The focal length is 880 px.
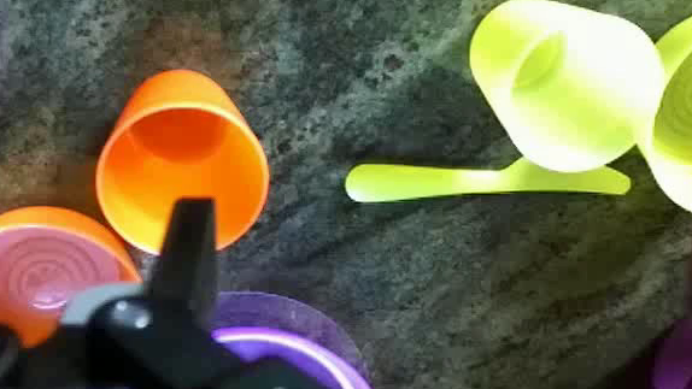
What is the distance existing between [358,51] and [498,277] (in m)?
0.175

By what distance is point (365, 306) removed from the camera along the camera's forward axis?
548 millimetres

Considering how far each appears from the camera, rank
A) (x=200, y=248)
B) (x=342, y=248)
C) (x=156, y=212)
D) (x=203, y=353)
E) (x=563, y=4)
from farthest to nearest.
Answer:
(x=342, y=248)
(x=563, y=4)
(x=156, y=212)
(x=200, y=248)
(x=203, y=353)

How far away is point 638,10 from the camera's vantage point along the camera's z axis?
498 mm

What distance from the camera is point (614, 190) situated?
0.544 metres

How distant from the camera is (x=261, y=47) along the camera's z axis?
18.27 inches

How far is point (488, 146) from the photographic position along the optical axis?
51.7cm

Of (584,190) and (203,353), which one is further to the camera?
(584,190)

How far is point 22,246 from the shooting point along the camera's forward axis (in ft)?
1.570

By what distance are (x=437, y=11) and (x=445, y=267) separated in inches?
6.32

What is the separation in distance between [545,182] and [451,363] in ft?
0.440

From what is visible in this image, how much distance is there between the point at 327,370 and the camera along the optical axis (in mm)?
540

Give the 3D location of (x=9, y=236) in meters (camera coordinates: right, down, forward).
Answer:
(-0.184, 0.023, 0.473)

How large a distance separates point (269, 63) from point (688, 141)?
0.254 metres

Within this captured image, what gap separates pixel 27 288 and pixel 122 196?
0.380ft

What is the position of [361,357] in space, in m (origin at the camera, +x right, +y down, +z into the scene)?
(0.009, 0.102, 0.563)

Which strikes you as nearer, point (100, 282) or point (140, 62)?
point (140, 62)

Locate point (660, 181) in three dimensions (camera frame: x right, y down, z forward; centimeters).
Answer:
(17.0, -0.8, 49.5)

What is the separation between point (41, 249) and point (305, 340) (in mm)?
163

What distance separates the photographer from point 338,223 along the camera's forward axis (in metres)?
0.519

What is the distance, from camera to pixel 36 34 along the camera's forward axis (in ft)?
1.434

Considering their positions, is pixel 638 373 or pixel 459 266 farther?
pixel 638 373

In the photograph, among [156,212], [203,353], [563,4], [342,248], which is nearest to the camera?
[203,353]
